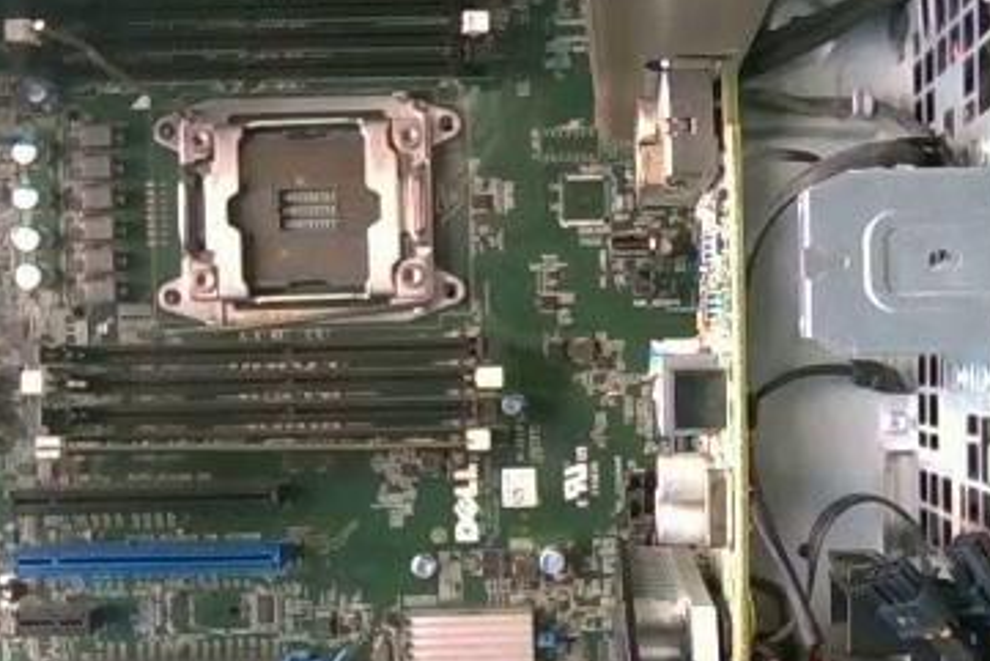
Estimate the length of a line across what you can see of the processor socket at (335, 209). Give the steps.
True size: about 8.4 cm
Edges: (183, 212), (435, 208)
Apparent size = sqrt((435 - 183)^2 + (212 - 208)^2) = 252 px
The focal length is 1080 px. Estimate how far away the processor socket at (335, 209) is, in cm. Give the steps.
Distance from the camera = focal length * true size / apparent size = 1080 * 8.4 / 252 = 36.0 cm
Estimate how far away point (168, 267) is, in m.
0.36
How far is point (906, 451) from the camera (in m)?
0.38
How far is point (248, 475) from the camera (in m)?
0.36
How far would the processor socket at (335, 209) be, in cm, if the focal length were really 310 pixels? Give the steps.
Distance from the camera = focal length * true size / apparent size = 310 * 8.4 / 252 = 10.3 cm
